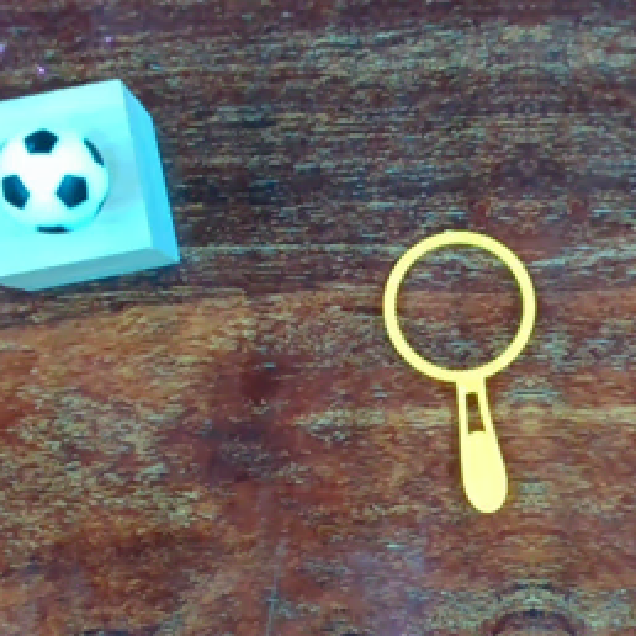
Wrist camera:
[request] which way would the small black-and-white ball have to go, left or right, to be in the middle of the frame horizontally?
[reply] Right.
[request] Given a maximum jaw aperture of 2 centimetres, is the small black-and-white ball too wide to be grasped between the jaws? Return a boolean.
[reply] True
